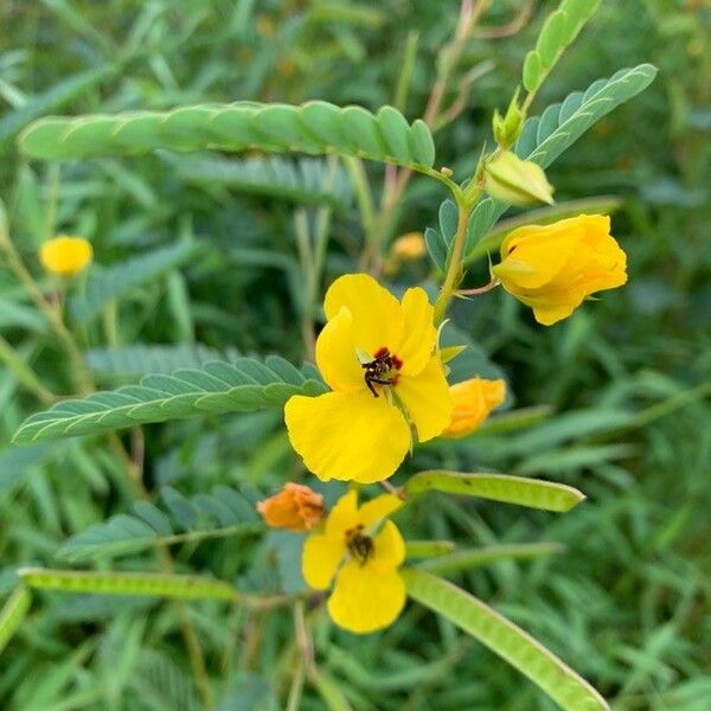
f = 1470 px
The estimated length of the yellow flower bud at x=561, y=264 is 2.0 centimeters.
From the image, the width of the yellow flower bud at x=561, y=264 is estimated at 1.4 centimeters.
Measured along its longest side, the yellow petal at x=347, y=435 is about 2.1 centimeters.
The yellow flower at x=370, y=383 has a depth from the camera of 24.6 centimeters.
